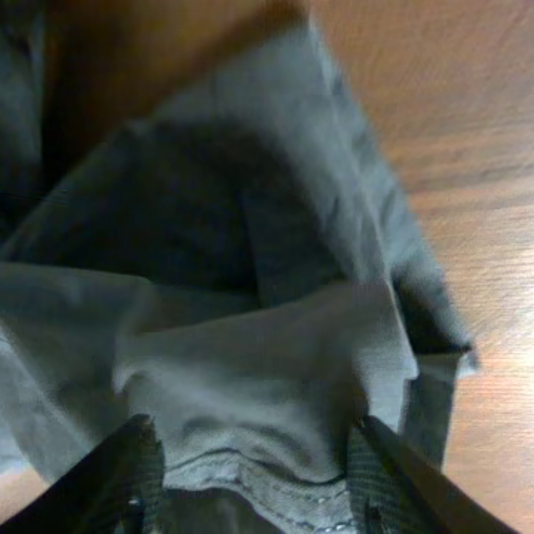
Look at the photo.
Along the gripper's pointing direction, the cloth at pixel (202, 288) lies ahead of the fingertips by 10.4 cm.
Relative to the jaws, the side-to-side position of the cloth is 2.1 cm left.
